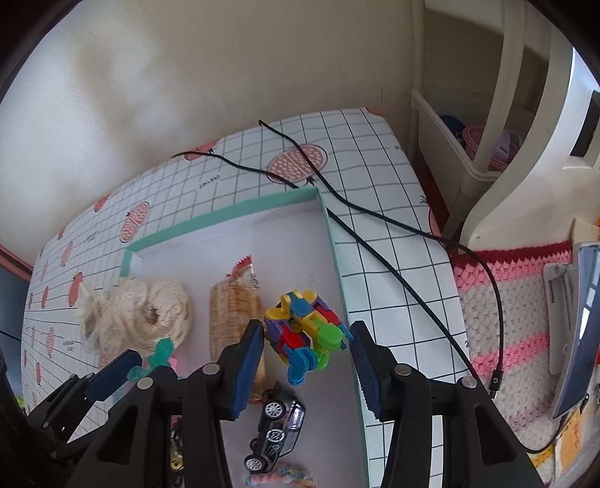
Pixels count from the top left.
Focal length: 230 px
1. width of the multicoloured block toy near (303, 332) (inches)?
Just about 1.3 in.
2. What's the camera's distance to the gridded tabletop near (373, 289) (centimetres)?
The gridded tabletop near (373, 289) sits about 16.8 cm away.
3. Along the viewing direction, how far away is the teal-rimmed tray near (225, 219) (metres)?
The teal-rimmed tray near (225, 219) sits about 0.203 m away.
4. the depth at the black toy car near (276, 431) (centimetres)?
Its depth is about 11.2 cm.
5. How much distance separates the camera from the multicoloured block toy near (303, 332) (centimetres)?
Roughly 10.6 cm.
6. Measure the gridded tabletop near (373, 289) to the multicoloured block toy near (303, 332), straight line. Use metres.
They're about 0.082 m apart.
